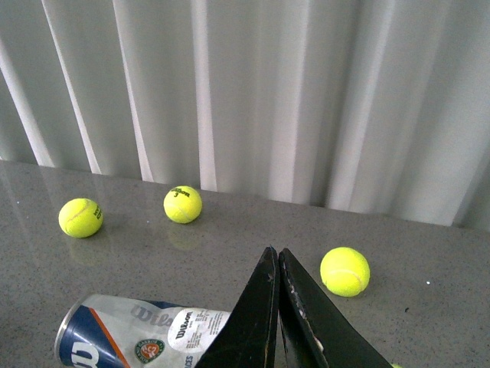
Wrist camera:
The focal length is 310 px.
The ball near (x=344, y=270) less wide than 6 inches? Answer: yes
From the camera, how far is the can near (x=130, y=336) (inches)? Use a full sentence. Answer: The camera depth at the can near (x=130, y=336) is 10.6 inches.
Can you measure the can near (x=130, y=336) to the ball near (x=344, y=270) (inches)? Use a full sentence. Answer: The 3D distance between the can near (x=130, y=336) and the ball near (x=344, y=270) comes to 10.8 inches.
